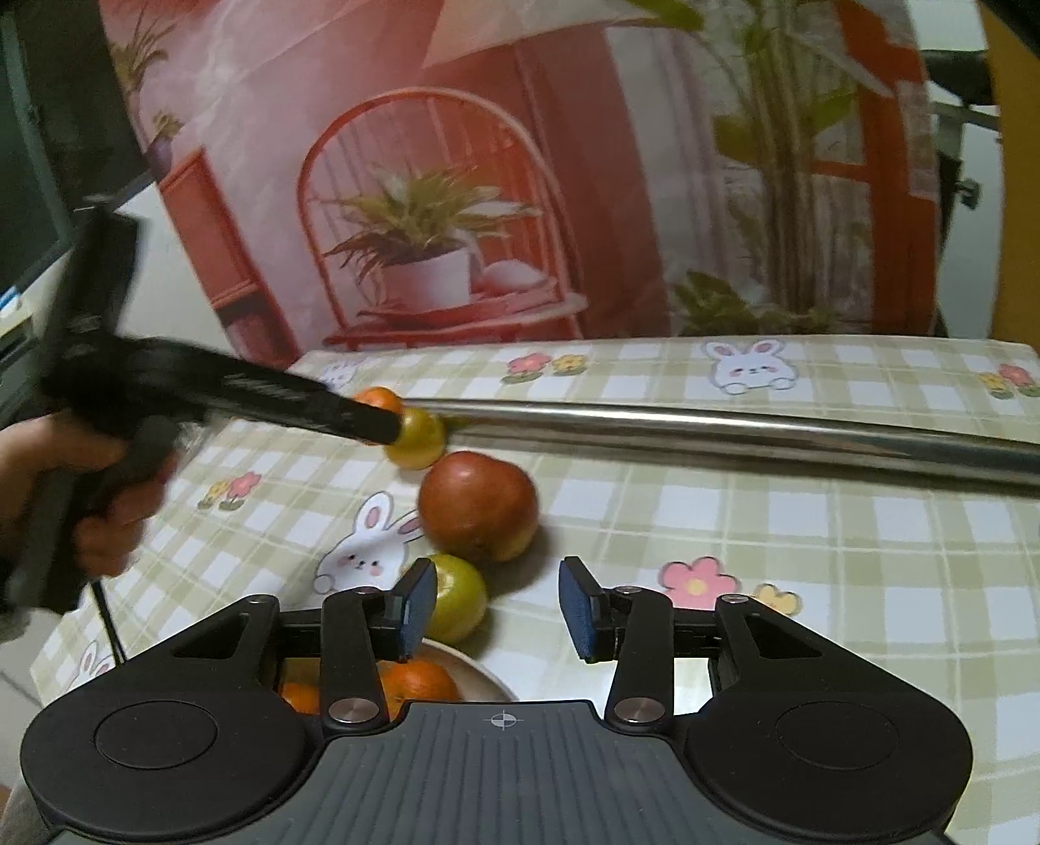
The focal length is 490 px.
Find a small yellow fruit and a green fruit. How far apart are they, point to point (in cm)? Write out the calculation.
Small yellow fruit: at (420, 444), depth ~ 34.9 cm
Green fruit: at (460, 608), depth ~ 22.4 cm
Offset across the image ~ 8.9 cm
Depth offset = 34.9 - 22.4 = 12.5 cm
Total distance = sqrt(offset across the image**2 + depth offset**2) = sqrt(8.9**2 + 12.5**2) = 15.3 cm
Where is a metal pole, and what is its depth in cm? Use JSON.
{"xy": [528, 420], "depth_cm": 34.0}
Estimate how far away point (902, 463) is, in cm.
20.9
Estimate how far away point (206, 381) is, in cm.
16.1
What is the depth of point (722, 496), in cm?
26.1
